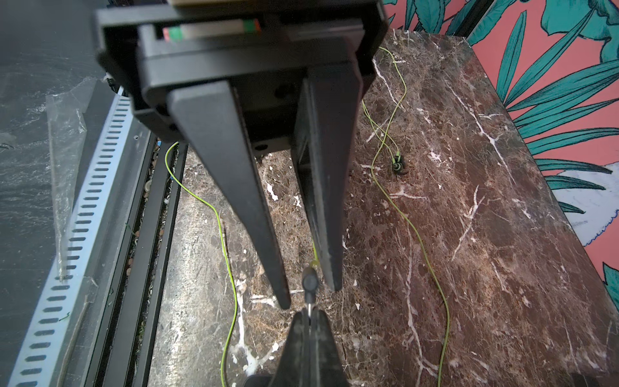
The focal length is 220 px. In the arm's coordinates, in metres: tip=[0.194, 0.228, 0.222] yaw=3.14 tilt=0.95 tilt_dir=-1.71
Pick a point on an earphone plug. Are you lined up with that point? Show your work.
Earphone plug: pixel (309, 281)
Spot straight below the gripper: (277, 320)
Error right in the picture ≈ -0.002 m
Error up in the picture ≈ 0.014 m
Picture right, in the arm's axes = (cos(yaw), sin(yaw)) = (cos(3.14), sin(3.14)) = (-1.000, 0.002)
Picture up, in the arm's axes = (-sin(yaw), cos(yaw)) = (-0.002, -1.000)
Move = error right × picture right + error up × picture up = -0.002 × (-1.000, 0.002) + 0.014 × (-0.002, -1.000) = (0.002, -0.014) m
New position = tip + move = (0.194, 0.228) + (0.002, -0.014) = (0.196, 0.214) m
Length of the move = √(0.002² + (-0.014)²) = 0.014 m
Lined up (within 0.02 m)? 0.014 < 0.02, so yes
